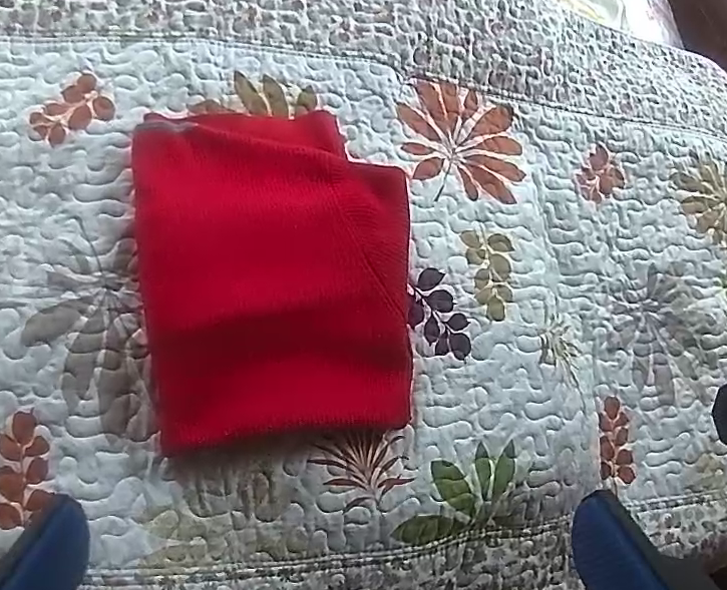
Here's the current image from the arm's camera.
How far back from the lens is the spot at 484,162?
around 71.3 cm

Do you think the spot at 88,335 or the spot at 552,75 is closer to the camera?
the spot at 88,335

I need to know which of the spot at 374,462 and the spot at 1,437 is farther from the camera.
the spot at 374,462

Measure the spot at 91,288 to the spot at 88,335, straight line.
around 4.3 cm

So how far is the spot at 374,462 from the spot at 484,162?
around 36.7 cm

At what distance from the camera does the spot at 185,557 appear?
around 50.4 cm

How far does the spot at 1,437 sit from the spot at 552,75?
around 74.4 cm

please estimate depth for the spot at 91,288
around 52.5 cm

